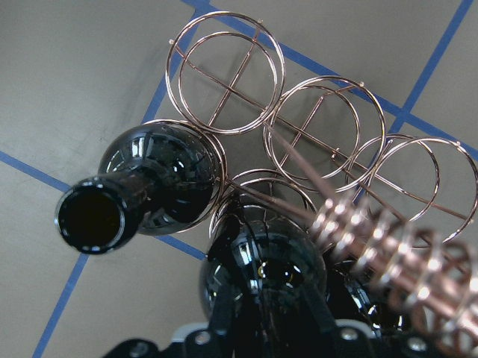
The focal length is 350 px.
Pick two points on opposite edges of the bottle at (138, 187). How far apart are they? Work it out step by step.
Actual span ~ 6.4 cm
Edges: (123, 134), (152, 234)
Apparent span = sqrt((152 - 123)**2 + (234 - 134)**2) = 104 px
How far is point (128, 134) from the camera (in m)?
0.210
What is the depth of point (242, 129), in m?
0.362
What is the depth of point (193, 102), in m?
0.363
